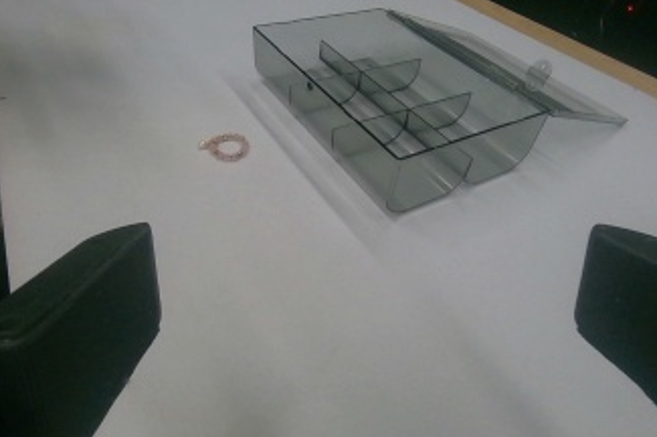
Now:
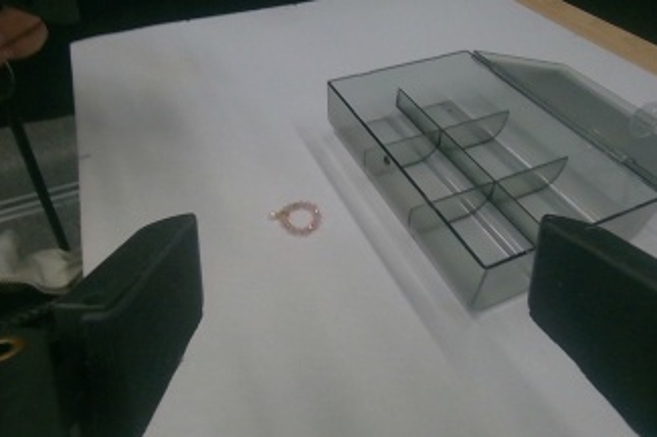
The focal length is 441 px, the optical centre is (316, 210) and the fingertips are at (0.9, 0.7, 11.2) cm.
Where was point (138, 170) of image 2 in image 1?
[62, 110]
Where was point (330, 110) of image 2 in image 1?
[256, 52]
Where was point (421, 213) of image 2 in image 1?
[344, 132]
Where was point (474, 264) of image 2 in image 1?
[388, 156]
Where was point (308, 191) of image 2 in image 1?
[237, 126]
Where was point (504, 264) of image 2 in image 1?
[415, 156]
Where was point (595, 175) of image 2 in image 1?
[493, 105]
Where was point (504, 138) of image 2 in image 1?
[417, 85]
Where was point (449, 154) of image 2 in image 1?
[368, 95]
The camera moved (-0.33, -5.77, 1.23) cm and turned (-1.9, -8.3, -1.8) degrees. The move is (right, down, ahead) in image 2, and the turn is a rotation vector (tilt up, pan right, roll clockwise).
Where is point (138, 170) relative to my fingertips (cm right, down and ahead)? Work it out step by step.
Match in image 1: (62, 110)
Lens distortion: small
Corrected for the turn = (62, 110) rotated by (1.9, 8.3, 1.8) degrees = (143, 95)
Disparity in y = 95 - 170 = -75 px
Pixels from centre = 95 - 210 = -115 px
Depth = (focal length · move down - pixels from centre · move ahead) / disparity = (441 · (-5.77) - (-115) · 1.23) / (-75) = (-2544.57 - (-141.45)) / (-75) = -2403.12 / (-75) = 32.0 cm
Right of the camera = (x - centre x) · depth / focal length = (138 - 316) · 32.0 / 441 = -12.9 cm
Down from the camera = (y - centre y) · depth / focal length = (170 - 210) · 32.0 / 441 = -2.9 cm
Offset = (right, down, depth) - fingertips = (-12.9, -2.9, 32.0) - (0.9, 0.7, 11.2) = (-13.8, -3.6, 20.8) cm
Between the fingers? no
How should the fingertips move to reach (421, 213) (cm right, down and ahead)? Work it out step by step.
Match in image 1: (344, 132)
Lens distortion: small
Corrected for the turn = (344, 132) rotated by (1.9, 8.3, 1.8) degrees = (412, 117)
Disparity in y = 117 - 213 = -96 px
Pixels from centre = 117 - 210 = -93 px
Depth = (focal length · move down - pixels from centre · move ahead) / disparity = (441 · (-5.77) - (-93) · 1.23) / (-96) = (-2544.57 - (-114.39)) / (-96) = -2430.18 / (-96) = 25.3 cm
Right of the camera = (x - centre x) · depth / focal length = (421 - 316) · 25.3 / 441 = 6.0 cm
Down from the camera = (y - centre y) · depth / focal length = (213 - 210) · 25.3 / 441 = 0.2 cm
Offset = (right, down, depth) - fingertips = (6.0, 0.2, 25.3) - (0.9, 0.7, 11.2) = (5.1, -0.5, 14.1) cm
Between the fingers? no
